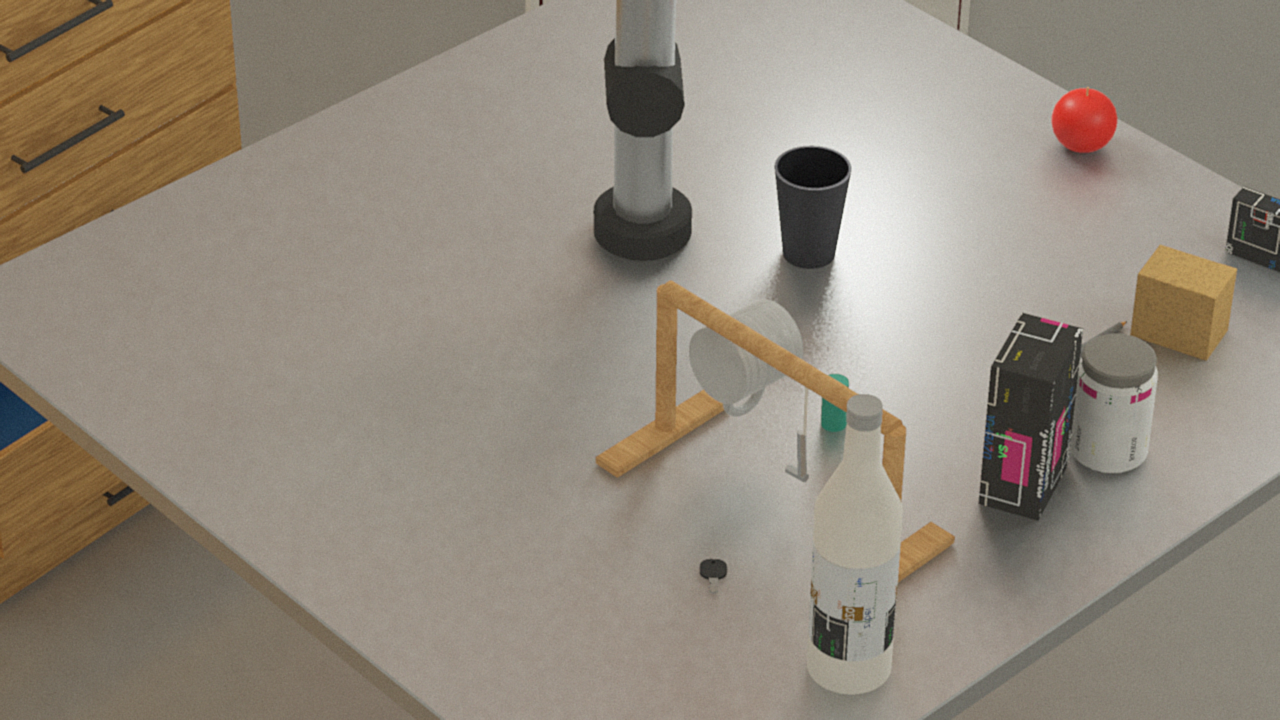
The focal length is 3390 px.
Q1. Is the separation between the bottle at [855, 562] and the camera under 1 m? (Y/N)
A1. N.

Q2. Find the depth of the point at [861, 681]. No need to be exact.
A2. 3.0 m.

Q3. Taking 2 m as the threshold, is the cup at [811, 203] beyond it from the camera? (Y/N)
A3. Y.

Q4. please estimate depth for the box at [1183, 302]
No need to be exact.
A4. 3.4 m.

Q5. How far into the scene is the point at [888, 404], counting from the camera? No need to be exact.
A5. 3.3 m.

Q6. How far does the bottle at [855, 562] sit from the box at [1183, 302]? No need to be exact.
A6. 0.6 m.

Q7. Report the depth value at the jar at [1114, 403]. No need to be exact.
A7. 3.2 m.

